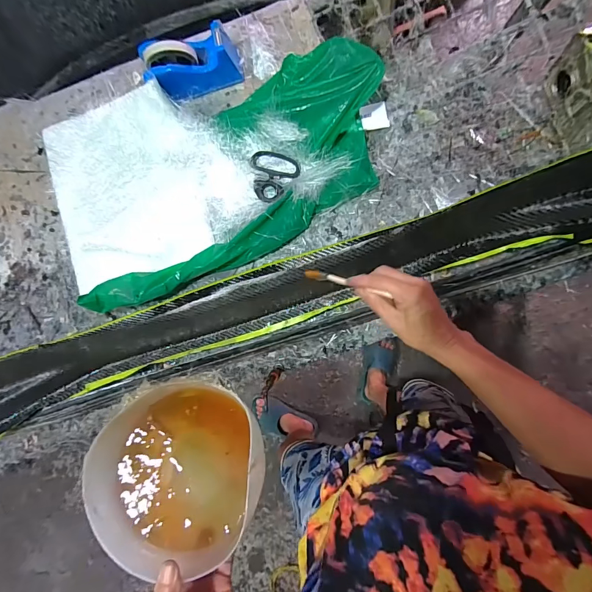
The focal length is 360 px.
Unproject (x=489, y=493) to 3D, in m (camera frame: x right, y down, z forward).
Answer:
(0.192, 0.197, 0.356)

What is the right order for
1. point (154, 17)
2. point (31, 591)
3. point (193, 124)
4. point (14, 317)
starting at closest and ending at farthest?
point (193, 124)
point (14, 317)
point (154, 17)
point (31, 591)

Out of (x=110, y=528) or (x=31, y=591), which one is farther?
(x=31, y=591)

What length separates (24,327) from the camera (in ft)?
2.29

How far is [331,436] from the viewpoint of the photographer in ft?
4.49

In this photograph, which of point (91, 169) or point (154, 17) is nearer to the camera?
point (91, 169)

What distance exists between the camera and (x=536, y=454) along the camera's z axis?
372 mm

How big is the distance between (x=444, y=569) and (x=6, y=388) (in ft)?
2.13

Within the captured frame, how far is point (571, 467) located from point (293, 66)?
25.74 inches

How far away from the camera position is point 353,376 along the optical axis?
1.37m

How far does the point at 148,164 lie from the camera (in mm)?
650

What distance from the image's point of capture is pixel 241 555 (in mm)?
1410

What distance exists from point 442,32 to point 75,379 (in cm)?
87.2

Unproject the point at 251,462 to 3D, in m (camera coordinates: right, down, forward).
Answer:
(-0.043, 0.163, 0.348)

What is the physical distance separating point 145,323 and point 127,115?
0.39 metres

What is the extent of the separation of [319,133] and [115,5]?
1053mm

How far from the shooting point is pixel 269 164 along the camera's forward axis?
63.3 cm

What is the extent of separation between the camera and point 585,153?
0.41m

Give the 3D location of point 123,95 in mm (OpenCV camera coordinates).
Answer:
(-305, -355, 633)

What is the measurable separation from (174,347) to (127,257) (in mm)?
179

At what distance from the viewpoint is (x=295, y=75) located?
590 mm

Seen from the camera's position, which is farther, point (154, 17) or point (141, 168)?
point (154, 17)

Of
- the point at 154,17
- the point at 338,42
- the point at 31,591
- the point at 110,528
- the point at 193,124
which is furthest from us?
the point at 31,591
